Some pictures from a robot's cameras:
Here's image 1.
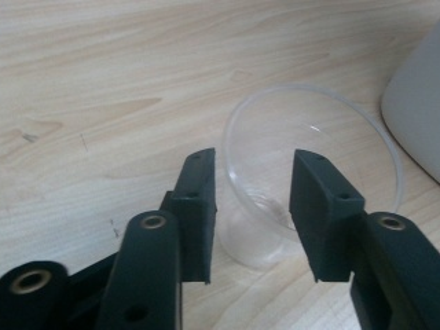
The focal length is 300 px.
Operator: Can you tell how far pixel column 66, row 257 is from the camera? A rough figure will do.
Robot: Approx. 17 centimetres
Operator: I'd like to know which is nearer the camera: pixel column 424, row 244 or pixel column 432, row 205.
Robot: Pixel column 424, row 244
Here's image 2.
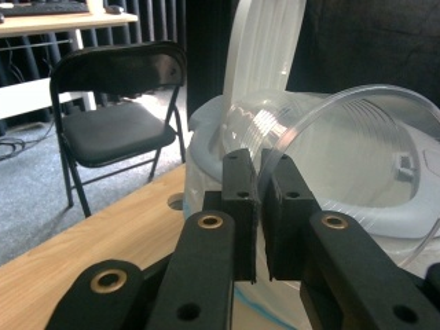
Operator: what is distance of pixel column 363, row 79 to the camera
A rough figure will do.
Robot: Approx. 122 centimetres
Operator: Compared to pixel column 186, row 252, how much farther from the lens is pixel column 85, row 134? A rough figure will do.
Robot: Approx. 100 centimetres
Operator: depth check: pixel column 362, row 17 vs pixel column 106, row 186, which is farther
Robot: Pixel column 106, row 186
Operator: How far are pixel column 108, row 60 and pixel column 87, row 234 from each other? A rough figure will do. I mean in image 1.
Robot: Approx. 14 centimetres
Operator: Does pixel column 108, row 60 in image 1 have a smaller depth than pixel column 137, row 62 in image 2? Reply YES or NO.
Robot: YES
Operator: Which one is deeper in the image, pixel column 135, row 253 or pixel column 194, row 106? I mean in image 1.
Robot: Pixel column 194, row 106
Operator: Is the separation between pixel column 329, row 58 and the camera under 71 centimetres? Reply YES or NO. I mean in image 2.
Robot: NO
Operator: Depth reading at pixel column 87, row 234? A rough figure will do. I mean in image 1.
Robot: Approx. 17 centimetres
